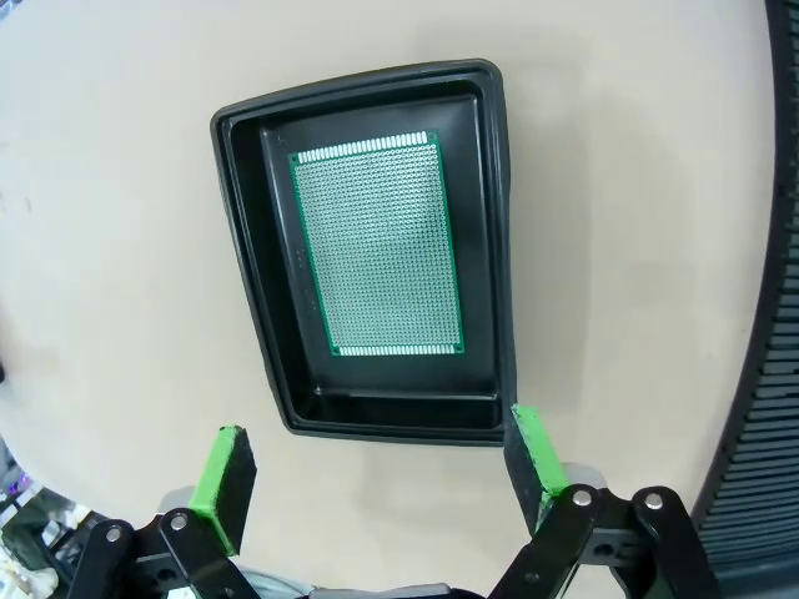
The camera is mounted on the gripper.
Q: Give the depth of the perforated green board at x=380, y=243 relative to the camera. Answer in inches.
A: About 9.1 inches.
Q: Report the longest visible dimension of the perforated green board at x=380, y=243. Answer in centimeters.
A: About 11.8 centimeters.
